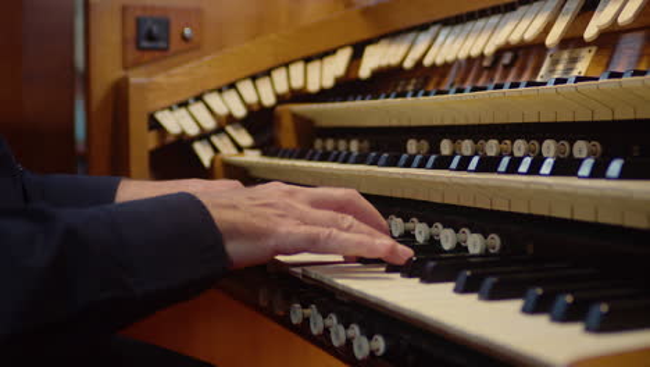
Query: Say the depth of the black key @ (528, 280). Report lengths in mm. Answer in JSON.
Result: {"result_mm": 707}
Query: What depth would a depth sensor at the camera report for point (104, 310)? Report lengths in mm. Answer in JSON.
Result: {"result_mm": 641}
Query: distance from the black key @ (528, 280) to point (153, 209)? Report lengths in mm. Answer in JSON.
Result: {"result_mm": 255}
Query: Are the camera and point (499, 227) separated by more than 2000 mm? Answer in JSON.
Result: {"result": false}
Query: How far back from the lens is point (93, 196)? Report lengths in mm. Answer in JSON.
Result: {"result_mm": 975}
Query: Give me the range from the camera to point (153, 209). Report lengths in mm. Answer in JSON.
Result: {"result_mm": 680}
